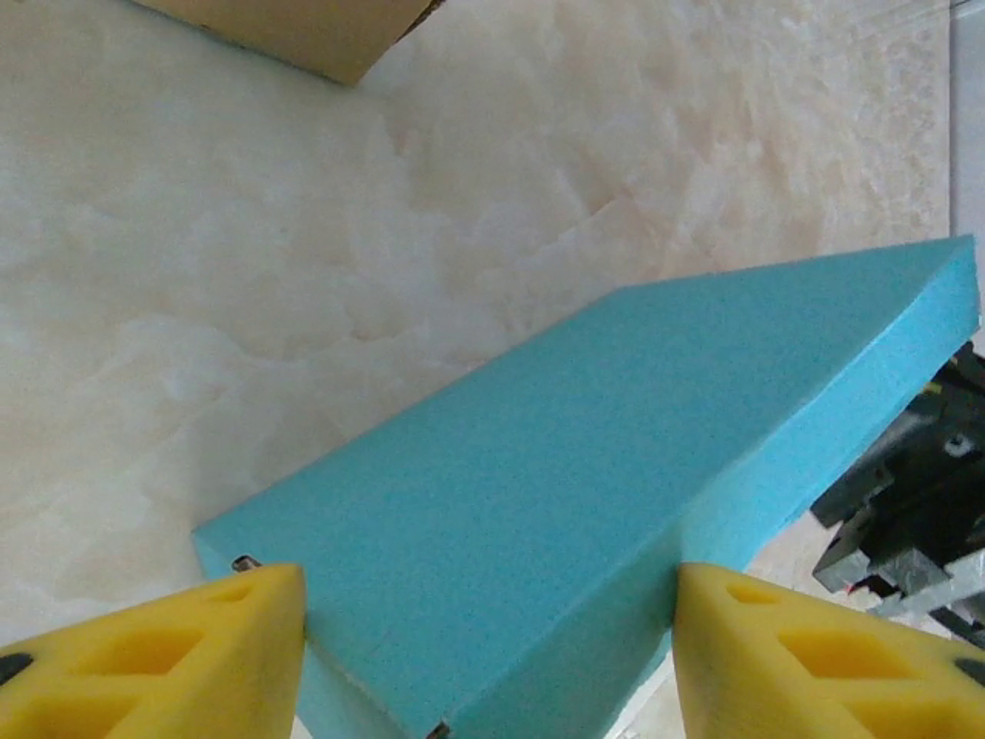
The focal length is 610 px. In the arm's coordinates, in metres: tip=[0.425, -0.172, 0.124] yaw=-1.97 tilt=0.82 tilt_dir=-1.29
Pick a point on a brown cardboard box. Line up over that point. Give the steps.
Brown cardboard box: at (336, 39)
Spot straight below the gripper: (487, 595)
Gap right in the image ≈ 0.012 m, ignoring height (the point only appears left of the landing spot because of the viewpoint)
Gap up in the image ≈ 0.130 m
Image right, in the arm's axes = (cos(yaw), sin(yaw)) = (cos(-1.97), sin(-1.97)) = (-0.389, -0.921)
Image up, in the arm's axes = (-sin(yaw), cos(yaw)) = (0.921, -0.389)
Move = gap right × image right + gap up × image up = 0.012 × (-0.389, -0.921) + 0.130 × (0.921, -0.389) = (0.115, -0.062) m
Target = tip + move = (0.425, -0.172) + (0.115, -0.062) = (0.540, -0.234) m
Length of the move = √(0.115² + (-0.062)²) = 0.131 m
Lined up before the move (within 0.02 m)? 0.131 ≥ 0.02, so no
